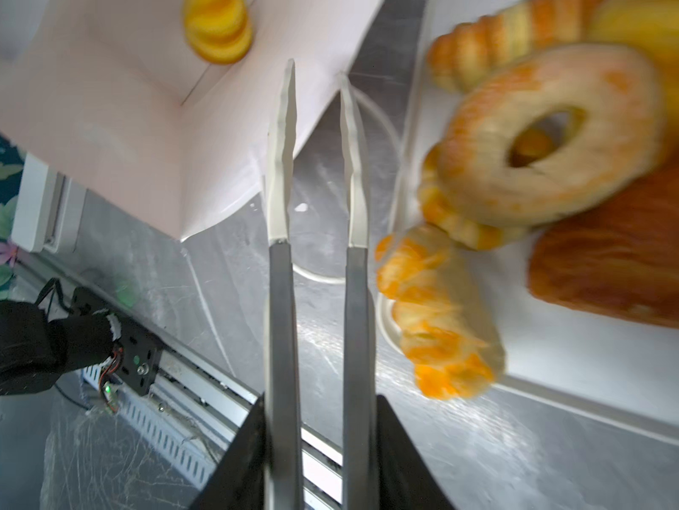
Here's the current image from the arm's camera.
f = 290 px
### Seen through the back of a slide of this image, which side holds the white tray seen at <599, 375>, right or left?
left

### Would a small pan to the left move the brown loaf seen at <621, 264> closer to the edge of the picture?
yes

